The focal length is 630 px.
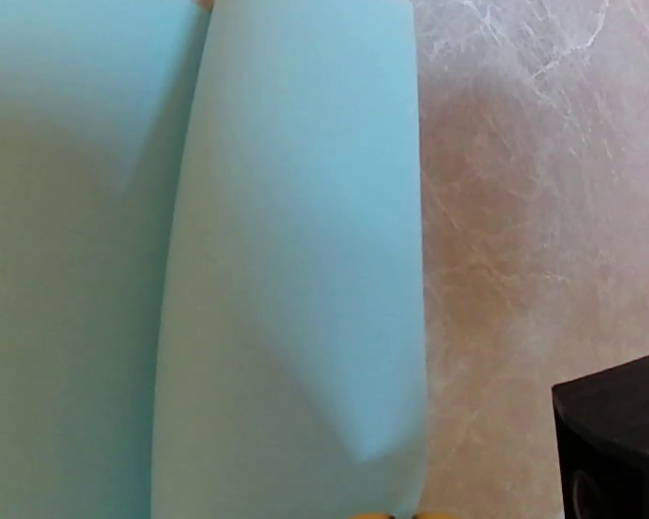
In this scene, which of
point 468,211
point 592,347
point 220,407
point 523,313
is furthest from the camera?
point 592,347

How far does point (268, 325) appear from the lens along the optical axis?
0.298 ft

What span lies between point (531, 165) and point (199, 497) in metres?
0.147

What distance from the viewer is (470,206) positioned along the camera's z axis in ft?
0.543

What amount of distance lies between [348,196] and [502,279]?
0.322 ft

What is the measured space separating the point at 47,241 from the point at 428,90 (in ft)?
0.326

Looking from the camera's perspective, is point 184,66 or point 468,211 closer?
point 184,66

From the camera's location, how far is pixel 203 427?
0.090 meters

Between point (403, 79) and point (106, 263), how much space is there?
5.9 centimetres

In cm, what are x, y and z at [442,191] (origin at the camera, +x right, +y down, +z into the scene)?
(3.0, -1.7, 15.7)

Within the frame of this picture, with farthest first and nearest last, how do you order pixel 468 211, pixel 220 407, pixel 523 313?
pixel 523 313, pixel 468 211, pixel 220 407

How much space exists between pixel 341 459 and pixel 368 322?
22 mm

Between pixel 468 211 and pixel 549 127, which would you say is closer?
pixel 468 211

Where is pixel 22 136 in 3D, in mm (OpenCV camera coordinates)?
(-45, -17, 83)

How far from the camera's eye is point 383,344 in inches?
3.82

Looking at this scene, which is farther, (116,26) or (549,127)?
(549,127)

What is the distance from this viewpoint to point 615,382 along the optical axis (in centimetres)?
11.5

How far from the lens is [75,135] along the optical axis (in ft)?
0.293

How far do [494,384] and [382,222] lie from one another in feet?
0.335

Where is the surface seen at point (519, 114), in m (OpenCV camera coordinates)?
(0.059, -0.044, 0.182)

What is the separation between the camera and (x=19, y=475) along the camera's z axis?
0.085 meters

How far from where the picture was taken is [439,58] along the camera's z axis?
0.152 metres

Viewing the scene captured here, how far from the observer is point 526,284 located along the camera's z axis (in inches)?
7.56
